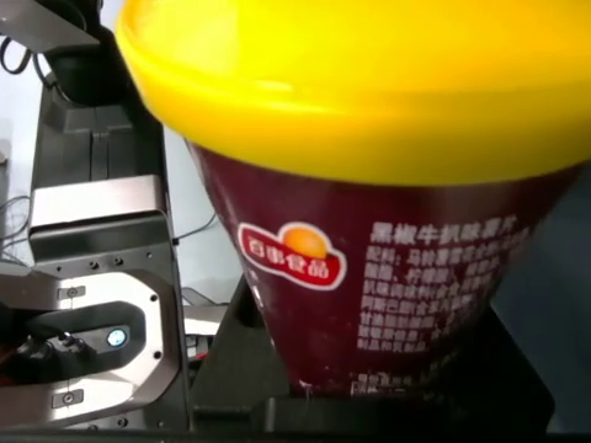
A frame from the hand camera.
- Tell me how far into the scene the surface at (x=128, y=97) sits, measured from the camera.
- ~52.9 centimeters
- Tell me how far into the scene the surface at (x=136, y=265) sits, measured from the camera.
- ~45.8 centimeters
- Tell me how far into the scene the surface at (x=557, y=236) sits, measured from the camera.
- ~31.6 centimeters
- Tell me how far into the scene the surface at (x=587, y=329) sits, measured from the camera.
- ~28.1 centimeters
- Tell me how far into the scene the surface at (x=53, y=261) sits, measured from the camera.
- ~45.4 centimeters
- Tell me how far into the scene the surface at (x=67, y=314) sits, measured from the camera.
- ~40.1 centimeters
